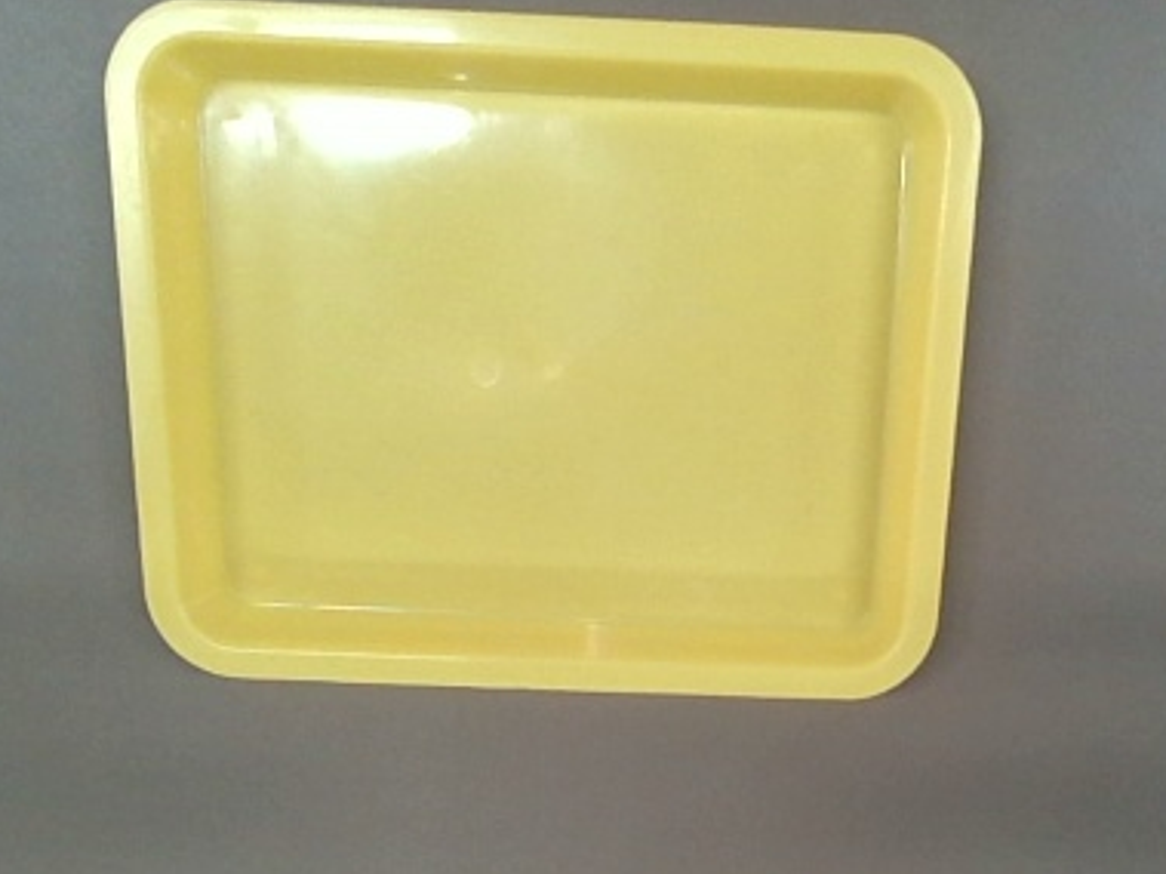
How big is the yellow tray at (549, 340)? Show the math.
Real size: about 33.4 cm
Edge pixels: (124, 334), (960, 374)
Size in pixels = sqrt((960 - 124)^2 + (374 - 334)^2) = 837 px
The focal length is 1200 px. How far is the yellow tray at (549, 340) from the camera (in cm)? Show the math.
Distance from the camera = focal length * real size / size in pixels = 1200 * 33.4 / 837 = 47.9 cm
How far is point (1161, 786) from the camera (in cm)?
55.5
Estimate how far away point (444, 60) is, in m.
0.459
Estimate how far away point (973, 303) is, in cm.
49.9
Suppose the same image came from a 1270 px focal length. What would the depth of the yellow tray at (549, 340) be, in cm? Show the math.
Distance from the camera = focal length * real size / size in pixels = 1270 * 33.4 / 837 = 50.7 cm
